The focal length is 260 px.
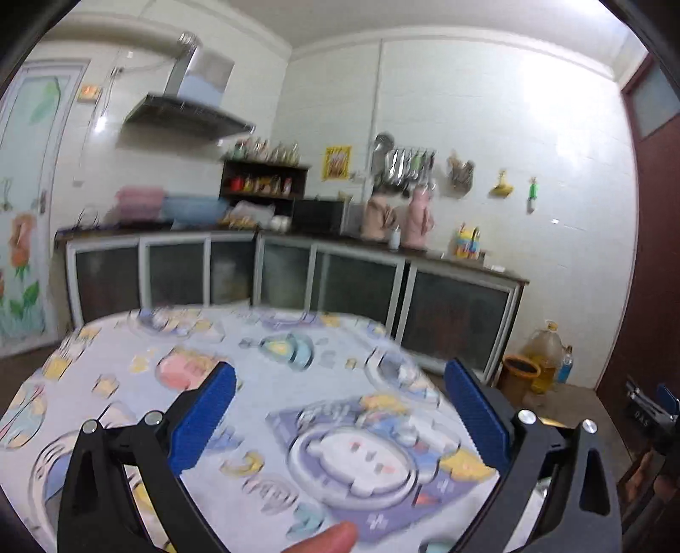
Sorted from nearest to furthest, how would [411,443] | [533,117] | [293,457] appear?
[293,457] < [411,443] < [533,117]

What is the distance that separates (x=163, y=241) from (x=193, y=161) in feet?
3.21

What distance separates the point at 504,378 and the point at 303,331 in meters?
1.24

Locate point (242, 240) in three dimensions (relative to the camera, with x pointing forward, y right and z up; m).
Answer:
(1.804, -0.721, 0.362)

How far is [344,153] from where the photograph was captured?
80.53 inches

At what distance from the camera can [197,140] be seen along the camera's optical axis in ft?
5.56

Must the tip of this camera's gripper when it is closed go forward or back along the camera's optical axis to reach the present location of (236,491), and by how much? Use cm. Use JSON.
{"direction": "forward", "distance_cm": 8.4}

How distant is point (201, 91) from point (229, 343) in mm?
1801

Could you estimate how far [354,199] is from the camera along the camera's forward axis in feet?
6.79

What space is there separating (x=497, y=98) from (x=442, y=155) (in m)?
0.75

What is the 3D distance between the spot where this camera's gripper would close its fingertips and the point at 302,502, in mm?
231

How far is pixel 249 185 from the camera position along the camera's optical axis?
2.19m

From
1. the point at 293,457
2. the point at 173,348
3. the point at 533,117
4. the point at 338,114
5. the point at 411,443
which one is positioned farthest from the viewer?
the point at 338,114

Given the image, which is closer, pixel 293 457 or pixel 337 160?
pixel 293 457

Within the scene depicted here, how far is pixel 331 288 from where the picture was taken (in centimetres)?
165.4

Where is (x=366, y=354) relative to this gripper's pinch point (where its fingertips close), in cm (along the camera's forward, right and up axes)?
(49.0, 6.4, -12.3)

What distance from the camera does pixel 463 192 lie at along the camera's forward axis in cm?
166.1

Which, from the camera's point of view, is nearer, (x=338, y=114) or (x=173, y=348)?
(x=173, y=348)

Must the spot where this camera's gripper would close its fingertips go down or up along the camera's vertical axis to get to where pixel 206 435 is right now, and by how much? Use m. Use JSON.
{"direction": "down", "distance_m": 0.020}

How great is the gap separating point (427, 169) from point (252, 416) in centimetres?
194.5

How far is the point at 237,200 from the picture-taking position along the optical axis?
7.455 ft

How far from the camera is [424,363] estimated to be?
4.646 ft

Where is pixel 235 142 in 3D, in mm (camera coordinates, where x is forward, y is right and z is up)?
(2036, -984, 1388)

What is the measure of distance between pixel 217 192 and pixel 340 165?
112.6cm

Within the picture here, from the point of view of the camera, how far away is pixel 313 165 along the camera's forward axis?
2.20 m

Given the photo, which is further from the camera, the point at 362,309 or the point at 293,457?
the point at 362,309

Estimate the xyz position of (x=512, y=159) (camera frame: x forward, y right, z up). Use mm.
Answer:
(1431, 1261, 956)
